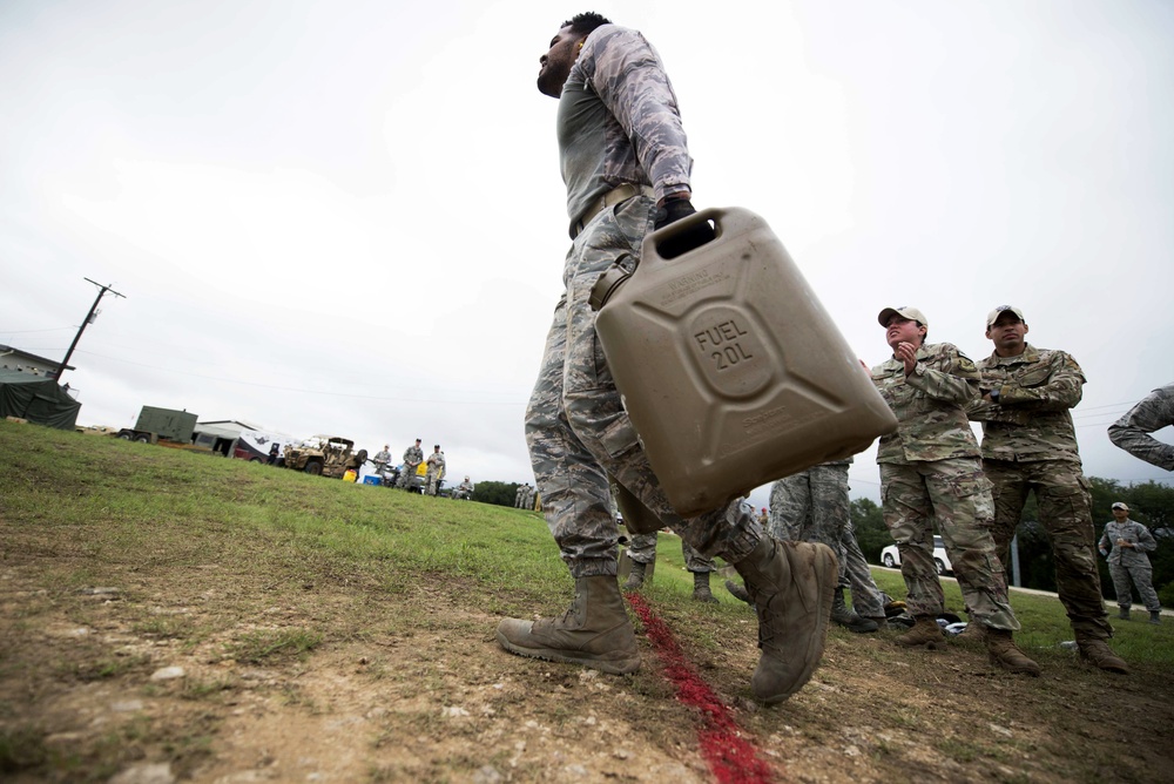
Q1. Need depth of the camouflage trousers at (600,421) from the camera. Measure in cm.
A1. 127.4 centimetres

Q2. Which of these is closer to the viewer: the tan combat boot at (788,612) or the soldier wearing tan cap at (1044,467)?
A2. the tan combat boot

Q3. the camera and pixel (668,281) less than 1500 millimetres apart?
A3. yep

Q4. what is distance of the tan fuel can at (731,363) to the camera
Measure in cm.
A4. 106.5 centimetres

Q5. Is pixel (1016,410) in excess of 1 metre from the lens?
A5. yep

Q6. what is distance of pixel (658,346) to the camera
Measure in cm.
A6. 110.1 centimetres

